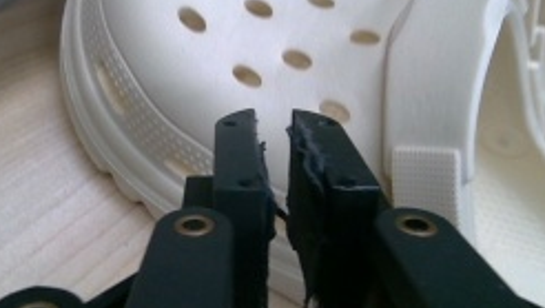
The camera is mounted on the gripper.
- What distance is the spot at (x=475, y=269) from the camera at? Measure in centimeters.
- about 6.4 centimeters
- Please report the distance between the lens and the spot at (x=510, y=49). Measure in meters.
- about 0.160 meters
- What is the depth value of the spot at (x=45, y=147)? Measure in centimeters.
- about 17.2 centimeters
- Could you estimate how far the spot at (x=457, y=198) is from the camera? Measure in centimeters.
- about 11.0 centimeters
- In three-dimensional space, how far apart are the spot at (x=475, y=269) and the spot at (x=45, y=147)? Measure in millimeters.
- about 155 millimeters
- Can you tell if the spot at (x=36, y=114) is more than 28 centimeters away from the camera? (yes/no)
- no
